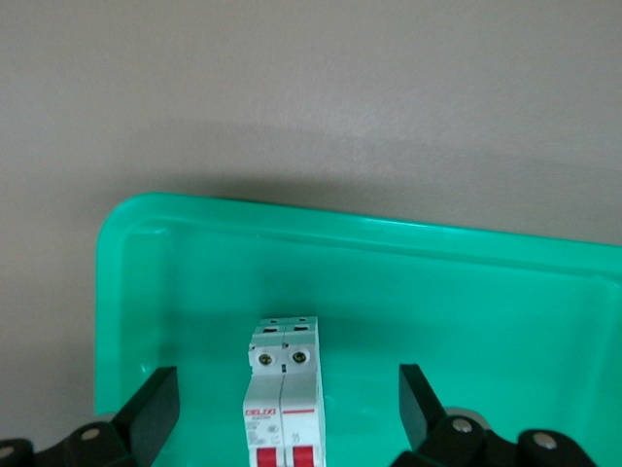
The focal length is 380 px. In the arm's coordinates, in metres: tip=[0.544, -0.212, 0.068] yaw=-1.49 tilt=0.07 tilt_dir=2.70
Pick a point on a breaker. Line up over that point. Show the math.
Breaker: at (284, 401)
Spot straight below the gripper: (293, 341)
Gap right in the image: about -0.003 m
Gap up in the image: about -0.019 m
Image right, in the arm's axes = (cos(yaw), sin(yaw)) = (cos(-1.49), sin(-1.49)) = (0.081, -0.997)
Image up, in the arm's axes = (-sin(yaw), cos(yaw)) = (0.997, 0.081)
Move = gap right * image right + gap up * image up = -0.003 * (0.081, -0.997) + (-0.019) * (0.997, 0.081) = (-0.019, 0.001) m
Target = tip + move = (0.544, -0.212) + (-0.019, 0.001) = (0.525, -0.211) m
Distance to move = sqrt((-0.019)^2 + 0.001^2) = 0.019 m
Lined up before the move (within 0.02 m)? 0.019 < 0.02, so yes
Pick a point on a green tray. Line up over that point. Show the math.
Green tray: at (508, 320)
Spot straight below the gripper: (293, 341)
Gap right in the image: about 0.131 m
Gap up in the image: about -0.007 m, after correcting for the viewing angle (in raw pixels, the point is above the landing spot)
Image right, in the arm's axes = (cos(yaw), sin(yaw)) = (cos(-1.49), sin(-1.49)) = (0.081, -0.997)
Image up, in the arm's axes = (-sin(yaw), cos(yaw)) = (0.997, 0.081)
Move = gap right * image right + gap up * image up = 0.131 * (0.081, -0.997) + (-0.007) * (0.997, 0.081) = (0.004, -0.131) m
Target = tip + move = (0.544, -0.212) + (0.004, -0.131) = (0.548, -0.343) m
Distance to move = sqrt(0.004^2 + (-0.131)^2) = 0.131 m
Lined up before the move (within 0.02 m)? 0.131 >= 0.02, so no
